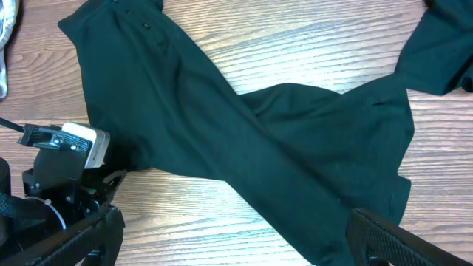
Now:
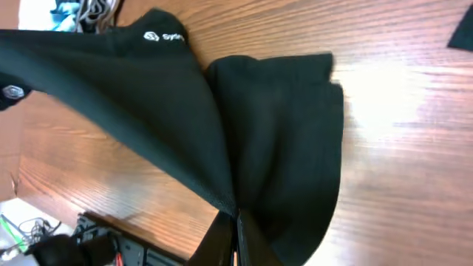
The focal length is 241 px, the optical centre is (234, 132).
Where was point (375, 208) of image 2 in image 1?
hidden
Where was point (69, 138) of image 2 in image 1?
out of view
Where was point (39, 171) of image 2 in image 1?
out of view
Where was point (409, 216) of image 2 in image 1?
hidden
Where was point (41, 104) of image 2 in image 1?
out of view
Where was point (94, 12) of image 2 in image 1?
out of view
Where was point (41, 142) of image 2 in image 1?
out of view
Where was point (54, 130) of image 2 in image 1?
out of view
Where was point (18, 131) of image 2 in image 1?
out of view
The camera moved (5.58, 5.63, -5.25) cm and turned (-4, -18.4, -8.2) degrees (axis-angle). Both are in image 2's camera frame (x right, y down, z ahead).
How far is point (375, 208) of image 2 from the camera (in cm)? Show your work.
Same point in image 1: hidden, so can't triangulate
Depth ≈ 31.5 cm
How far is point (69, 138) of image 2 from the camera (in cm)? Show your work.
Same point in image 1: out of view, so can't triangulate
Depth ≈ 66.7 cm
